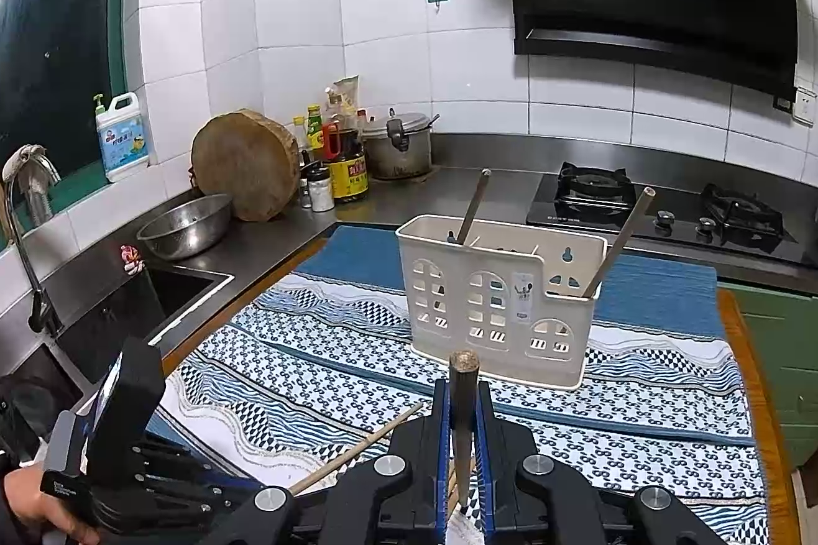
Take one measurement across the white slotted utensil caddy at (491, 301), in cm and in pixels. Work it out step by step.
Real size ≈ 15.1 cm
Edge pixels: (481, 369), (504, 223)
Apparent size = sqrt((504 - 481)^2 + (369 - 223)^2) = 148 px
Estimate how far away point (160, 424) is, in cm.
33.2
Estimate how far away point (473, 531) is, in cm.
25.4
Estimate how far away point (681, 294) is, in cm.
48.3
